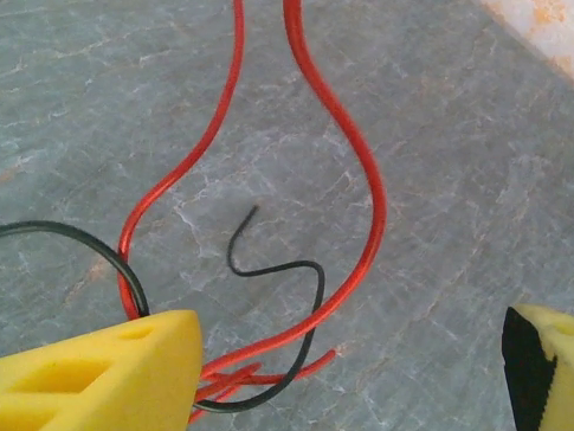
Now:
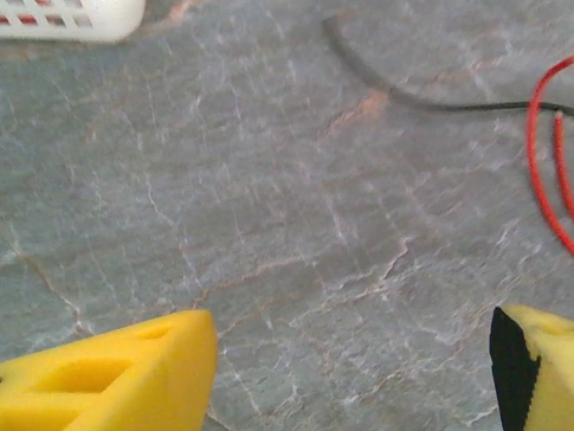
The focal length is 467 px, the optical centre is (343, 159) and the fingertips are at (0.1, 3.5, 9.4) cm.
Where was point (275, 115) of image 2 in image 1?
[14, 308]
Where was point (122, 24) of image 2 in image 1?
out of view
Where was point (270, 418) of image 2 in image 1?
out of view
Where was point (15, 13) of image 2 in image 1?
out of view
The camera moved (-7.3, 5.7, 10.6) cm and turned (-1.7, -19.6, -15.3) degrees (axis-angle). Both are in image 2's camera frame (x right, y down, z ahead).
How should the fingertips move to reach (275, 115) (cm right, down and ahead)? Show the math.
Same point in image 1: (14, 308)
Lens distortion: small
Without the rotation = (14, 308) rotated by (1.7, 19.6, 15.3) degrees = (193, 213)
Disparity in y = 213 - 115 = 98 px
Pixels from centre = 213 - 159 = 54 px
Depth = (focal length · move down - pixels from centre · move ahead) / disparity = (467 · 5.7 - 54 · 10.6) / 98 = (2661.9 - 572.4) / 98 = 2089.5 / 98 = 21.3 cm
Right of the camera = (x - centre x) · depth / focal length = (275 - 343) · 21.3 / 467 = -3.1 cm
Down from the camera = (y - centre y) · depth / focal length = (115 - 159) · 21.3 / 467 = -2.0 cm
Offset = (right, down, depth) - fingertips = (-3.1, -2.0, 21.3) - (0.1, 3.5, 9.4) = (-3.2, -5.5, 11.9) cm
Would closing now pinch that exact spot? no
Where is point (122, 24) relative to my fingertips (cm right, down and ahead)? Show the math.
Same point in image 1: out of view, so can't triangulate
Depth by eye ≈ 20.6 cm
Right of the camera = (x - centre x) · depth / focal length = (122 - 343) · 20.6 / 467 = -9.7 cm
Down from the camera = (y - centre y) · depth / focal length = (24 - 159) · 20.6 / 467 = -6.0 cm
Offset = (right, down, depth) - fingertips = (-9.7, -6.0, 20.6) - (0.1, 3.5, 9.4) = (-9.8, -9.5, 11.2) cm
Would closing now pinch that exact spot? no
